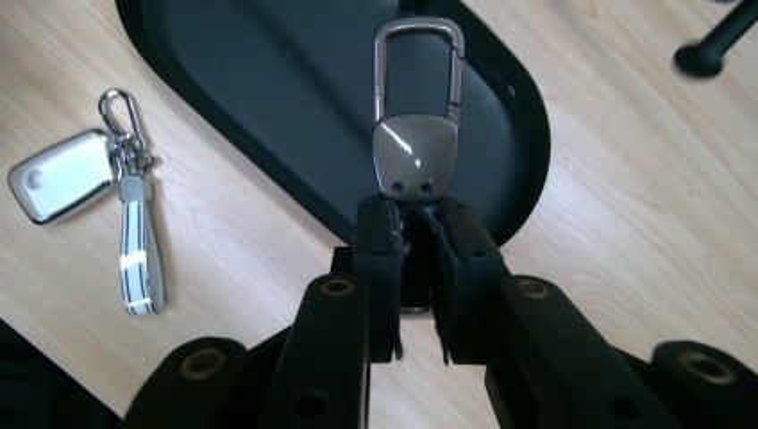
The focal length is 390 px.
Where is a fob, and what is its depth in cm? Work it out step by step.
Position in the image: (58, 174)
Endpoints: (50, 148), (79, 201)
Size in pixels = sqrt((79 - 50)^2 + (201 - 148)^2) = 60 px
Actual size ≈ 3.6 cm
Depth = focal length * actual size / size in pixels = 390 * 3.6 / 60 = 23.4 cm
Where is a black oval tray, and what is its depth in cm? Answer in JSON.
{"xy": [270, 92], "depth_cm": 25.4}
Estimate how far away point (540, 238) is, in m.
0.271
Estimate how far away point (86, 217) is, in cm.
25.4
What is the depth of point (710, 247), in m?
0.278
